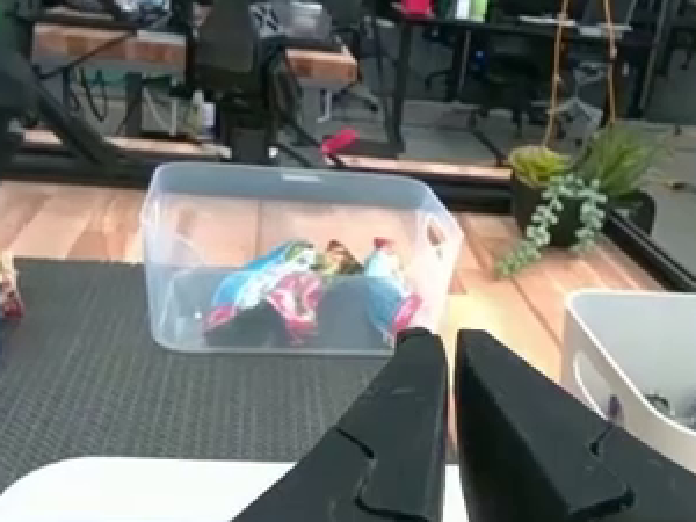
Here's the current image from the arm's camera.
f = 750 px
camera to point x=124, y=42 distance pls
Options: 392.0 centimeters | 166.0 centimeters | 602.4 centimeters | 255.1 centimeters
166.0 centimeters
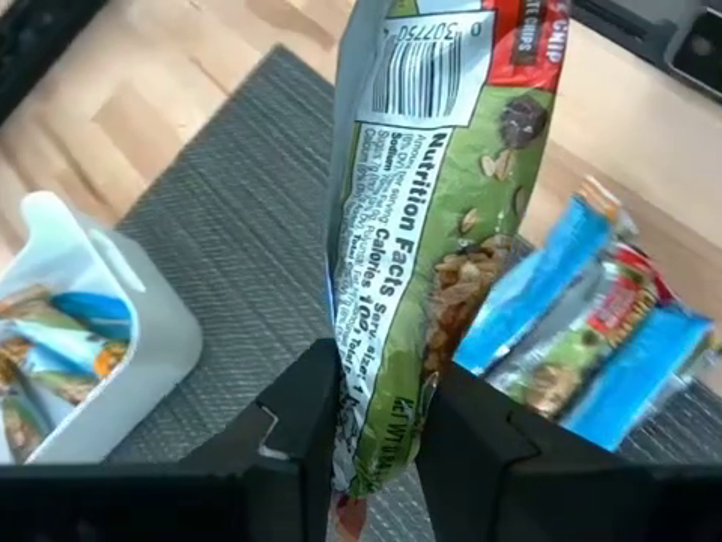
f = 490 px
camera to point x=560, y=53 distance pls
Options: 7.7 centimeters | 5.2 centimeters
7.7 centimeters
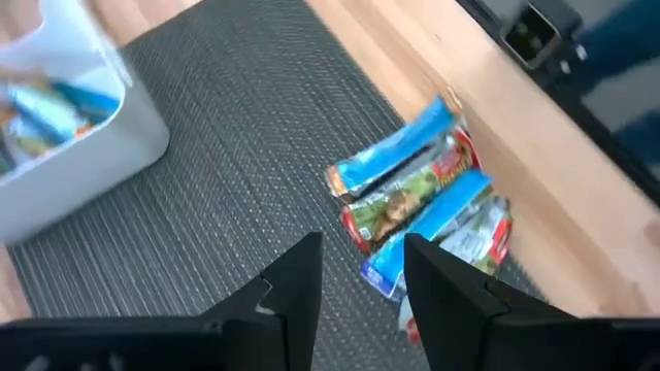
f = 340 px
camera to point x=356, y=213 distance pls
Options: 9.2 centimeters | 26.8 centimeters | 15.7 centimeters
26.8 centimeters
